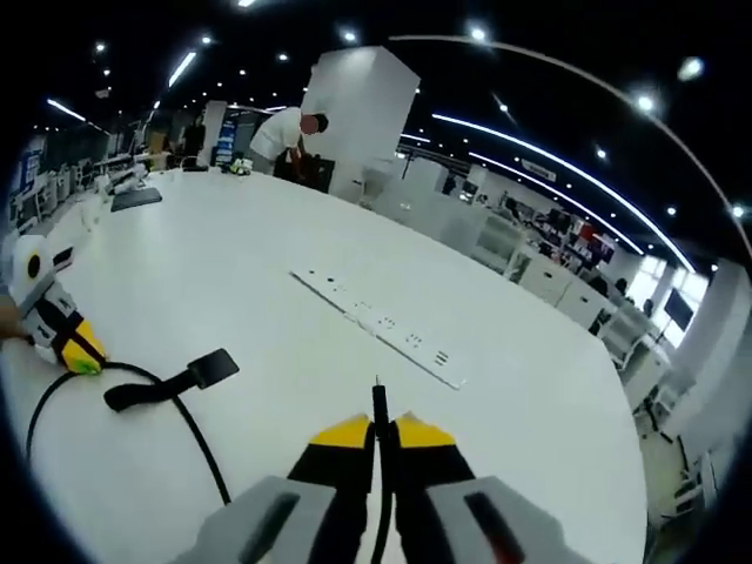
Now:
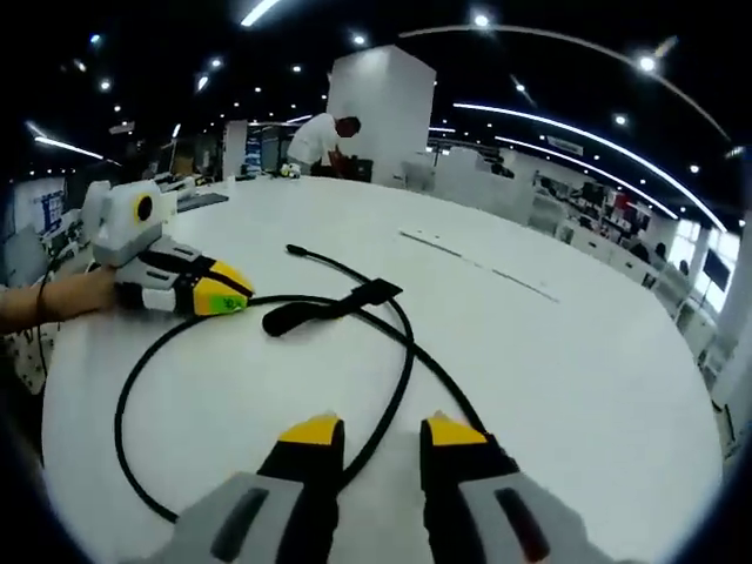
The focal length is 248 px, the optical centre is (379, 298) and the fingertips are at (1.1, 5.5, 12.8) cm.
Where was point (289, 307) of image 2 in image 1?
[122, 387]
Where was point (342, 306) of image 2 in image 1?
[165, 389]
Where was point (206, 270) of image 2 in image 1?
[73, 331]
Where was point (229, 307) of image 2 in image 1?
[88, 370]
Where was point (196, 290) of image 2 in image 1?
[64, 352]
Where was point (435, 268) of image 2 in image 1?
[312, 326]
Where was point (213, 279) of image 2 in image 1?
[76, 342]
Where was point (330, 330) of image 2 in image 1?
[153, 413]
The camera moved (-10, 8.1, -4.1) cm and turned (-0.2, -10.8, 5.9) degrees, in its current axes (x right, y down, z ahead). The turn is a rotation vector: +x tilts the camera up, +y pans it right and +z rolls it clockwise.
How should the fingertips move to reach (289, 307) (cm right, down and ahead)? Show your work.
Same point in image 1: (122, 387)
Lens distortion: too large to triangulate
Depth by eye ≈ 18.3 cm
Right of the camera ≈ -7.0 cm
Down from the camera ≈ 0.6 cm
Offset = (right, down, depth) - fingertips = (-7.0, 0.6, 18.3) - (1.1, 5.5, 12.8) = (-8.1, -4.9, 5.5) cm
Would the fingertips close on that exact spot? no
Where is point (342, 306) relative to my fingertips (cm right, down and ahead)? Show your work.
Same point in image 1: (165, 389)
Lens distortion: too large to triangulate
Depth by eye ≈ 22.3 cm
Right of the camera = (x - centre x) × depth / focal length = (342 - 379) × 22.3 / 248 = -3.3 cm
Down from the camera = (y - centre y) × depth / focal length = (306 - 298) × 22.3 / 248 = 0.7 cm
Offset = (right, down, depth) - fingertips = (-3.3, 0.7, 22.3) - (1.1, 5.5, 12.8) = (-4.4, -4.8, 9.5) cm
Would the fingertips close on that exact spot? no
